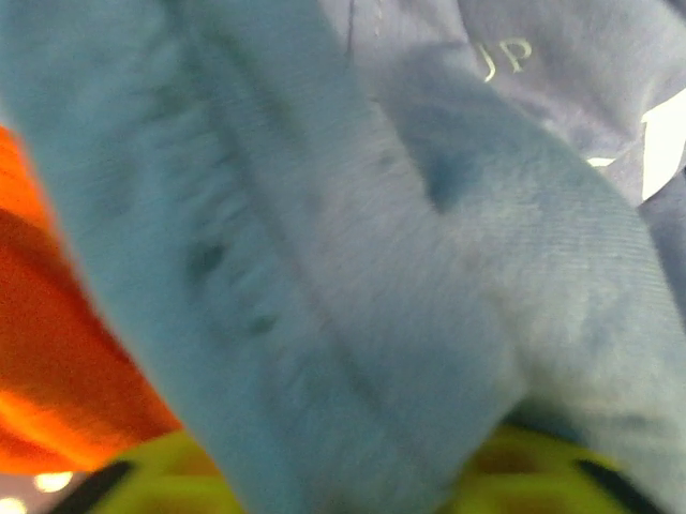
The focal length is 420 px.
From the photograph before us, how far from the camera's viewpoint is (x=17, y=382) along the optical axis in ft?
0.382

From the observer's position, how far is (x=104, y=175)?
0.062m

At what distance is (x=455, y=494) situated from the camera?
0.056 metres

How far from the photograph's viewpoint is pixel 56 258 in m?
0.149

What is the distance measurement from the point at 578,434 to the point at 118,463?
7.3 cm

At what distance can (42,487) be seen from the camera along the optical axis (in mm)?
115

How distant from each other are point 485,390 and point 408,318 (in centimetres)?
1.5

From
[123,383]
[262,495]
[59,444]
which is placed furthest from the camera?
[123,383]

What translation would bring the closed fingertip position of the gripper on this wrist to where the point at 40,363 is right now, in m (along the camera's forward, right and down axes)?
(0.030, -0.092, -0.004)

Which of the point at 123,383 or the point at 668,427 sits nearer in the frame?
the point at 668,427

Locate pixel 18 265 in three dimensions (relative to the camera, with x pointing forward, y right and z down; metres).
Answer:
(0.139, -0.109, 0.001)

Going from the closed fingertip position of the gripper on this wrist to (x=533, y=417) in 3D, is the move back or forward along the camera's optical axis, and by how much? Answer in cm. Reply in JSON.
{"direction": "back", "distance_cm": 2.2}

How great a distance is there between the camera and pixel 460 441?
5.9 centimetres

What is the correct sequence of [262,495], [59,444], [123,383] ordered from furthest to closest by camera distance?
1. [123,383]
2. [59,444]
3. [262,495]

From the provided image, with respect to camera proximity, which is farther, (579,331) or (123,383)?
(123,383)

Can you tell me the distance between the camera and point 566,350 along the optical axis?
6.7 cm

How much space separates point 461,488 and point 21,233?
6.37 inches

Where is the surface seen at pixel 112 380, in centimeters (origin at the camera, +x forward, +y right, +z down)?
(13.3, -7.5, 3.8)

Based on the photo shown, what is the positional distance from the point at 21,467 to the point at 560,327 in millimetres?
136

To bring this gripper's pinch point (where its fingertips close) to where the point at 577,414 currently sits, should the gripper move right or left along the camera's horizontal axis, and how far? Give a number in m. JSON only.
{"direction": "right", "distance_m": 0.037}

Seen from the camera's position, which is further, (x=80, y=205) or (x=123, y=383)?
(x=123, y=383)

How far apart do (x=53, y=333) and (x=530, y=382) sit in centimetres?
13.8

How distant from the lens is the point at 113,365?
0.137 meters

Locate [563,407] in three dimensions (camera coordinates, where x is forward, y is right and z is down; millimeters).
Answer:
(68, 36, 24)

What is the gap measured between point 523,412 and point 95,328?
0.442 feet

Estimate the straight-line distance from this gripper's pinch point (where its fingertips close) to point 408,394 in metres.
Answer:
0.038

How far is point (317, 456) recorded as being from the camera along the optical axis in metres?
0.055
